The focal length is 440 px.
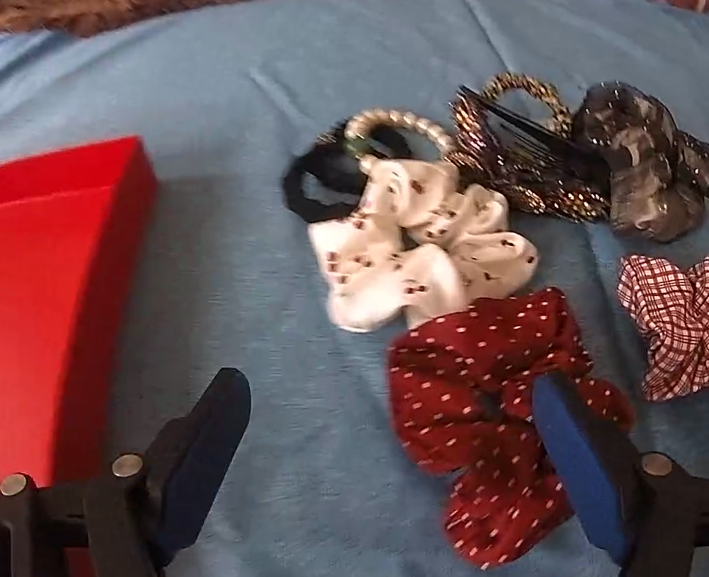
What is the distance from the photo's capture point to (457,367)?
13.5 cm

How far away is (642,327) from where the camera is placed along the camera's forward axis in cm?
14.9

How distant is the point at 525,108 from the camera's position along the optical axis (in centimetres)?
25.2

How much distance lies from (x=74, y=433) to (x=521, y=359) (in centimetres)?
16.3

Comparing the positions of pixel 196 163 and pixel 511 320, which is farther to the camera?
pixel 196 163

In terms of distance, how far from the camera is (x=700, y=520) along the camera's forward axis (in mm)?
51

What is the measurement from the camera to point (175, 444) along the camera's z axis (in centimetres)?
7.9

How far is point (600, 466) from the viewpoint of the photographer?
0.069 metres

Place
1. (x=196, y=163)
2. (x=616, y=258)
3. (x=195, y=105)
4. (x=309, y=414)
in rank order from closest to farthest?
(x=309, y=414) < (x=616, y=258) < (x=196, y=163) < (x=195, y=105)

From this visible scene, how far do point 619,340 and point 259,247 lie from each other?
0.565 feet

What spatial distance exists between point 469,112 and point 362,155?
0.061m

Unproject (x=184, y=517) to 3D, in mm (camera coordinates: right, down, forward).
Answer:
(-33, 44, 71)

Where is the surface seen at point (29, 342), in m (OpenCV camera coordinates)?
(-0.163, 0.030, 0.175)

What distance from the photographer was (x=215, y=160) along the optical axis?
0.784 ft

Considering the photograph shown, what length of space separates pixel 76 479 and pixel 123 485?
96 millimetres

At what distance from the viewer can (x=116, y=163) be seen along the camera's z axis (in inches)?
8.38

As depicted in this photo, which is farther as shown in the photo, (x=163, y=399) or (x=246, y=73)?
(x=246, y=73)

